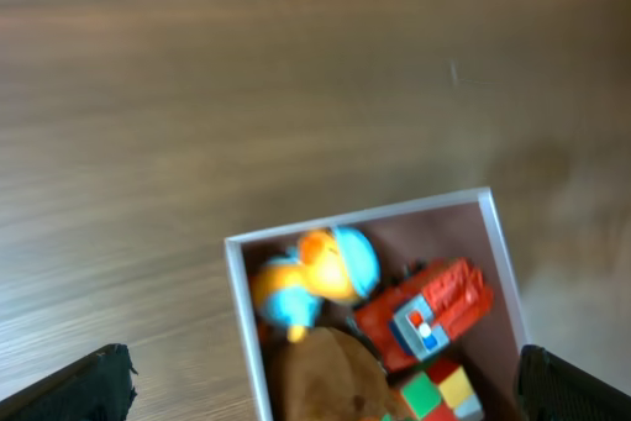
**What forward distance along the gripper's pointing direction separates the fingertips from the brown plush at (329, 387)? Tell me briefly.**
That'd be 9.8 centimetres.

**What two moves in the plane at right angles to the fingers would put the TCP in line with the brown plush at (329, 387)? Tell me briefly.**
Shift it 0.2 centimetres to the right and 11.7 centimetres down.

